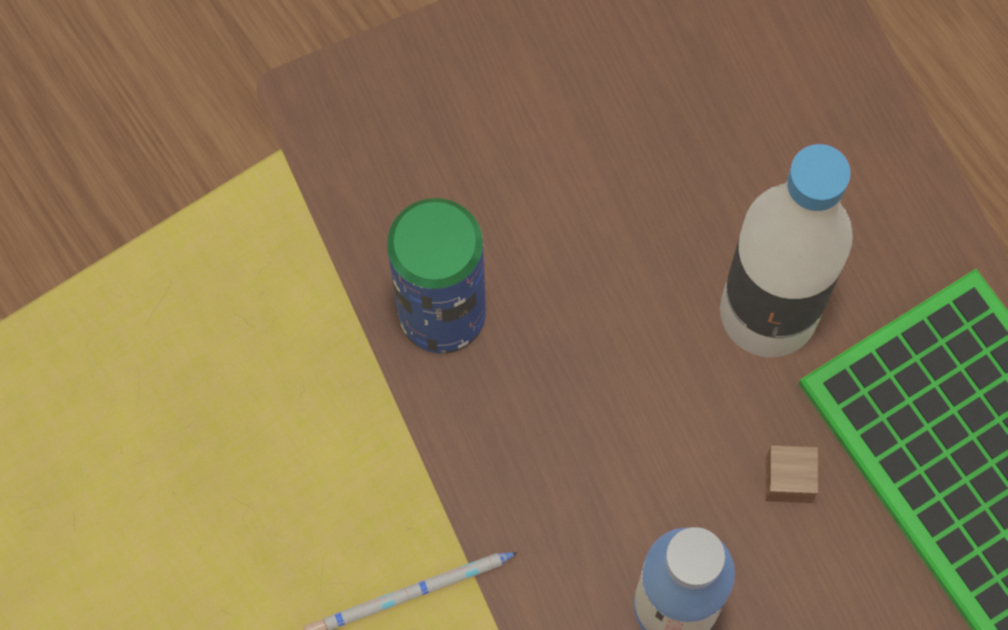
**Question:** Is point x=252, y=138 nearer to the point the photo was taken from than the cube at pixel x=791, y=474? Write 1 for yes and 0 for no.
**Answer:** 0

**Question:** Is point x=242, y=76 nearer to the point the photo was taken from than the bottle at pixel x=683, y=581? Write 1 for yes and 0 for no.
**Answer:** 0

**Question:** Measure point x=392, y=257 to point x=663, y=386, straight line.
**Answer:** Roughly 21 cm.

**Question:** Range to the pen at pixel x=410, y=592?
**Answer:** That's 125 cm.

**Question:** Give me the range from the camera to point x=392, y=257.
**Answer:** 119 cm, roughly.

